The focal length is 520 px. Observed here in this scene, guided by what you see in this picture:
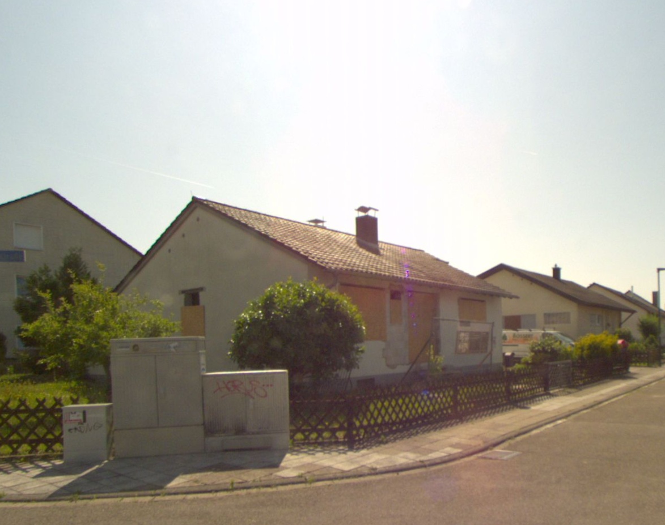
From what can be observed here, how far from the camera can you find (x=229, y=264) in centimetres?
1614

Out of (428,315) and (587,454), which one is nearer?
(587,454)

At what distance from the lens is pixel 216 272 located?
1655cm

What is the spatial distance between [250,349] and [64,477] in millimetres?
4189

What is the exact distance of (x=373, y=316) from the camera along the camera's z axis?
15.6m

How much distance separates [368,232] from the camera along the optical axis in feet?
69.9

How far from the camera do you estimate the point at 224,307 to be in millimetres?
16175

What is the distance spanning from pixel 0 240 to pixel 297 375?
80.4 feet

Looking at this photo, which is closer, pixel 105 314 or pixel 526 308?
pixel 105 314

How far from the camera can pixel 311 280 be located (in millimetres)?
13832

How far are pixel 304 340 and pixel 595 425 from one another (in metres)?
5.96

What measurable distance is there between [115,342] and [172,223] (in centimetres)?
774

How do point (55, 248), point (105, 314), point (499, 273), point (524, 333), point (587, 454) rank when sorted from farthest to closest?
point (499, 273), point (55, 248), point (524, 333), point (105, 314), point (587, 454)

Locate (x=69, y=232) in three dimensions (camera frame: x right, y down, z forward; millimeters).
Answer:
(-14150, -1379, 32302)

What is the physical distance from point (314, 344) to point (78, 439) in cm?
452

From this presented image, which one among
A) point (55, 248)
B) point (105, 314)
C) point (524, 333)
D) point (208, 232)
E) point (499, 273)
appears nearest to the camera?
point (105, 314)

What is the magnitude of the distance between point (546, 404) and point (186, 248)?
12.1 m

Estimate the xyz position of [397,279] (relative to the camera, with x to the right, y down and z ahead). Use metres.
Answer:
(2.28, 0.56, 17.23)

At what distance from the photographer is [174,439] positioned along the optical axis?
7044mm

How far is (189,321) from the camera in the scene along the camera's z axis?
17.3 m

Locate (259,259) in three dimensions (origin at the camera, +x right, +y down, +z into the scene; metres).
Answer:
(-1.88, -0.01, 15.19)

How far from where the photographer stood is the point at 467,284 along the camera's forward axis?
20126 mm

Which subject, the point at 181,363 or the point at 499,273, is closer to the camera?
the point at 181,363
